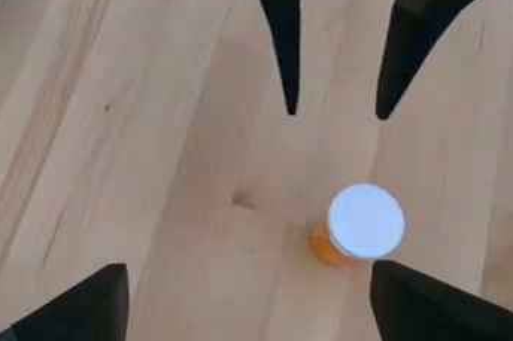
Where is the white cap at pixel (364, 218) left-right relative to the gripper fingers, and how far (inches)?
right by 3.2
